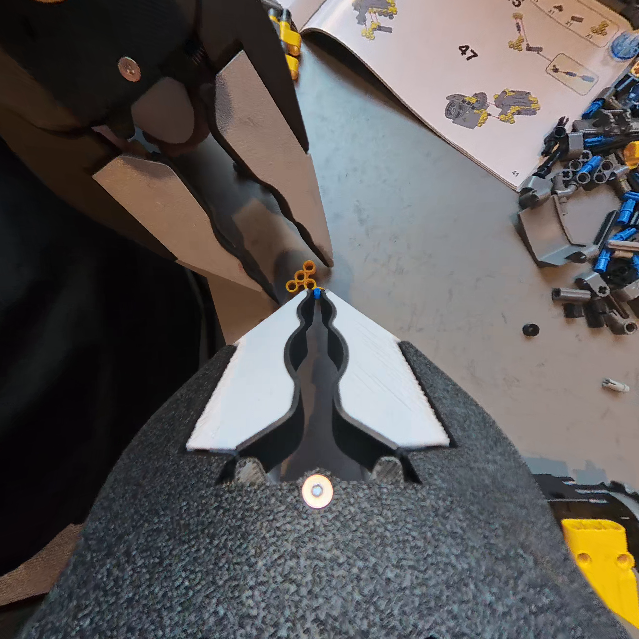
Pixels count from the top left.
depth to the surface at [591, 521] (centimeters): 12.2
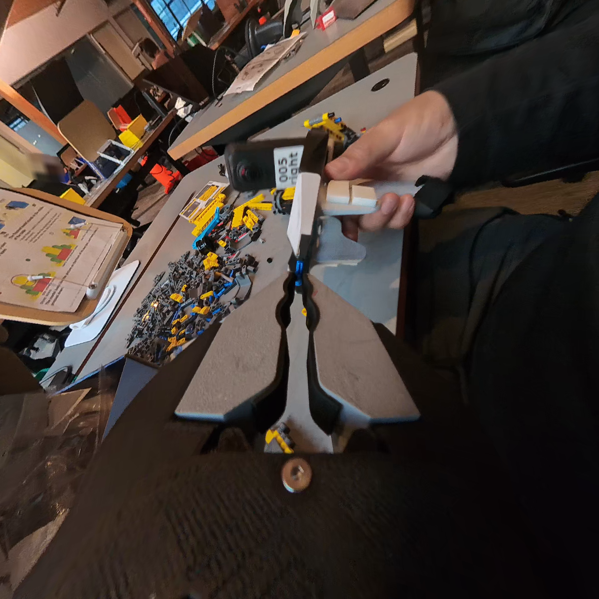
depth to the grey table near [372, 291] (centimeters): 25.1
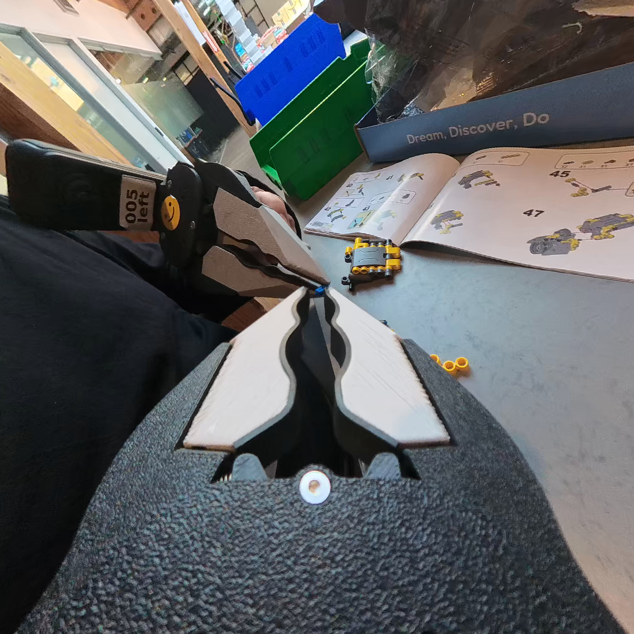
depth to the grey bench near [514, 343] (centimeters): 17.5
